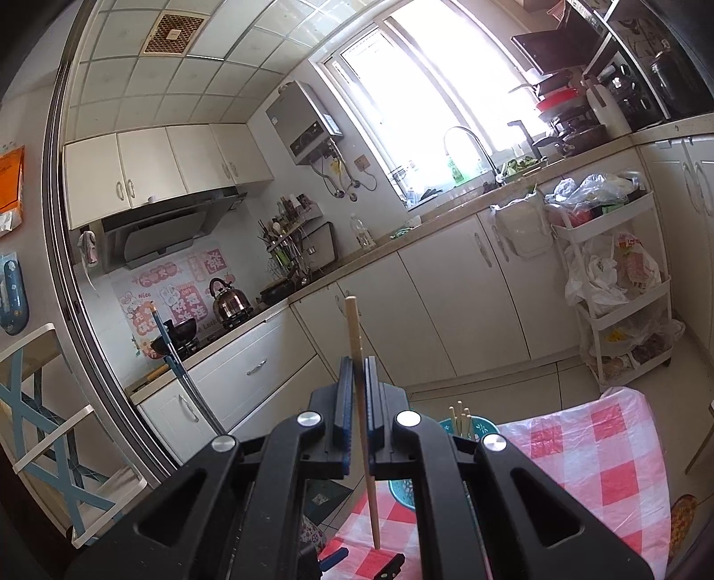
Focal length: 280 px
pixel <571, 337> compared to pixel <482, 405>, nearer ... pixel <571, 337>
further back: pixel <498, 279> or pixel <233, 145> ... pixel <233, 145>
est. distance pixel <571, 337> to pixel <276, 113> (centimetres) ... 216
depth at pixel <392, 331> (centimetres) ... 132
farther from lens, pixel <276, 113> or pixel <280, 406> ... pixel <276, 113>
pixel <233, 145> distance from pixel <280, 406> (centimetres) ... 189
distance pixel <482, 405> to pixel <498, 279> (centimetres) ... 55
